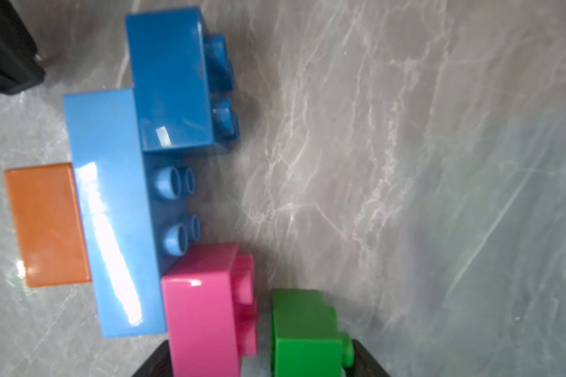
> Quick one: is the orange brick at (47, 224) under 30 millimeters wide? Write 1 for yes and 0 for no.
1
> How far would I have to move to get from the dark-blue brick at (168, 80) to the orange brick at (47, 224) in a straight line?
about 50 millimeters
